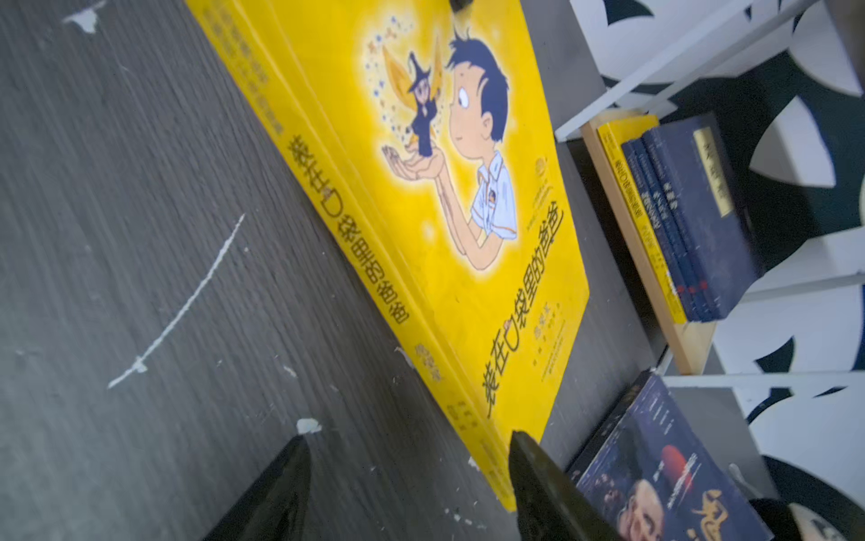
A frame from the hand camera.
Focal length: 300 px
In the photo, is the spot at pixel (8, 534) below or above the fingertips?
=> below
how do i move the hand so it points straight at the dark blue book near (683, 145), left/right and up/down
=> right: 28.6 centimetres and up: 5.7 centimetres
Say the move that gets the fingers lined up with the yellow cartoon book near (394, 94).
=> left: 0.4 centimetres and up: 9.2 centimetres
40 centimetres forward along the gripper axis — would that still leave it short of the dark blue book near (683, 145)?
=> no
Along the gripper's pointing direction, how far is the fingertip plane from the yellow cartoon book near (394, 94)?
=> 5.1 centimetres
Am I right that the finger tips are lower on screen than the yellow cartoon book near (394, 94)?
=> yes
